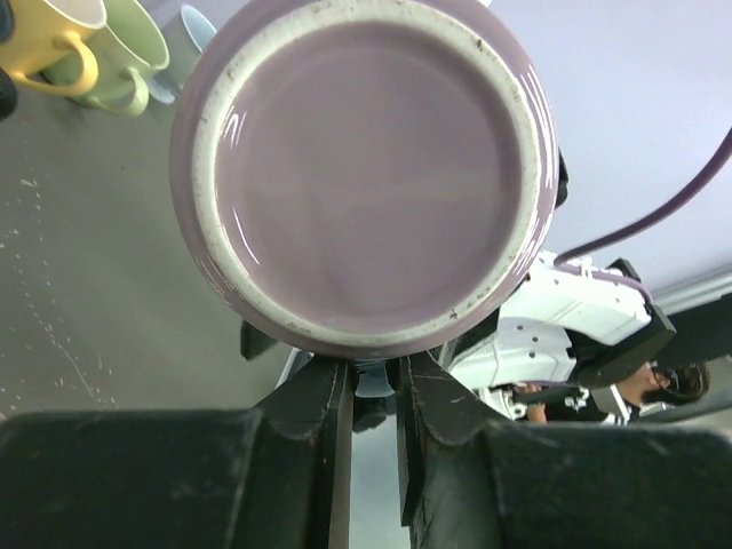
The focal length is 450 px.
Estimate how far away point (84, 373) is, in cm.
33.4
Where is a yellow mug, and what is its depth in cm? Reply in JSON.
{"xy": [52, 29], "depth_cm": 32.5}
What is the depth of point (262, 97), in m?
0.09
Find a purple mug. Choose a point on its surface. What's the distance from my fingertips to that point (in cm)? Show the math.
Where the fingertips would meet: pixel (374, 332), depth ≈ 14.9 cm
Purple mug: pixel (364, 159), depth ≈ 9.4 cm
Ahead = object depth - fingertip depth = 9.4 - 14.9 = -5.5 cm
Right of the fingertips ≈ -0.3 cm
Down from the fingertips ≈ -4.3 cm
Distance = √(ahead² + right² + down²) = √((-5.5)² + (-0.3)² + (-4.3)²) = 7.0 cm
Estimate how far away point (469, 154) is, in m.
0.09
